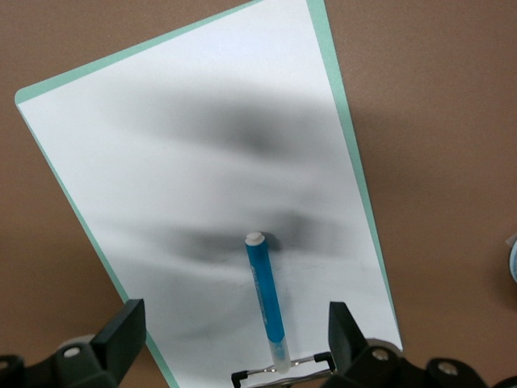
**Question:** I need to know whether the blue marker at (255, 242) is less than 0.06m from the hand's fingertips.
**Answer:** no

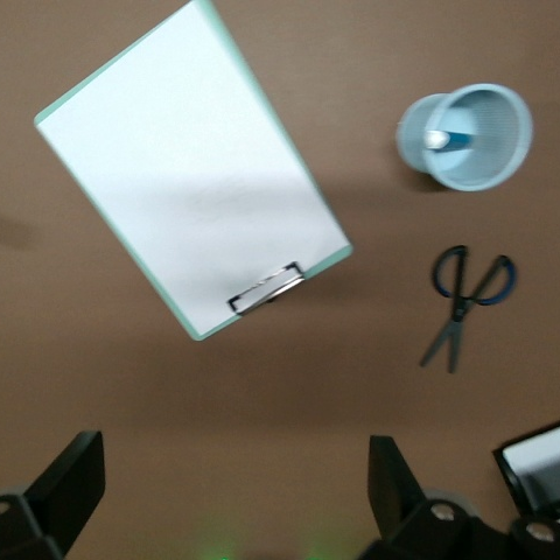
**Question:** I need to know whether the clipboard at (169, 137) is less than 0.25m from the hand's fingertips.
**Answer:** no

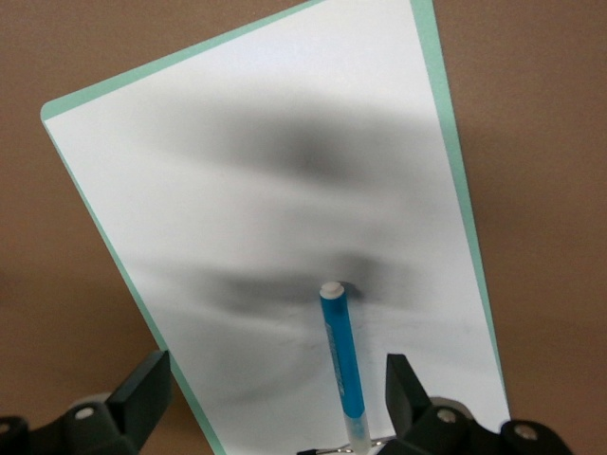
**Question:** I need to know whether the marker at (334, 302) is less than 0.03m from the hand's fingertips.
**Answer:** no

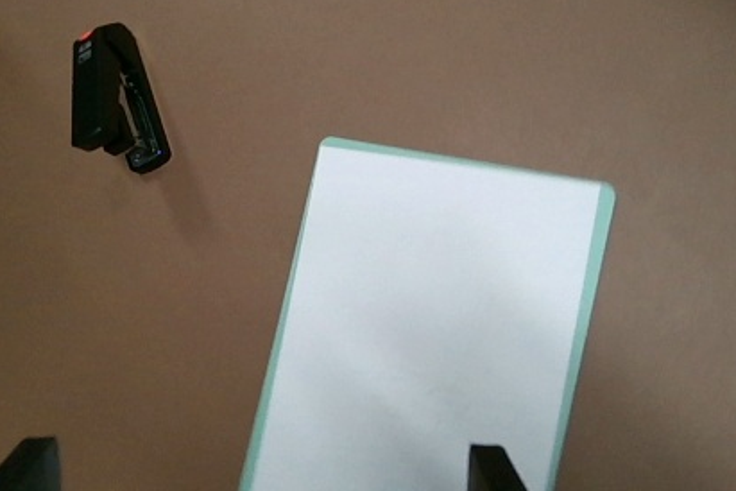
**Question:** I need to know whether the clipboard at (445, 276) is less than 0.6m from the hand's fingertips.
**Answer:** yes

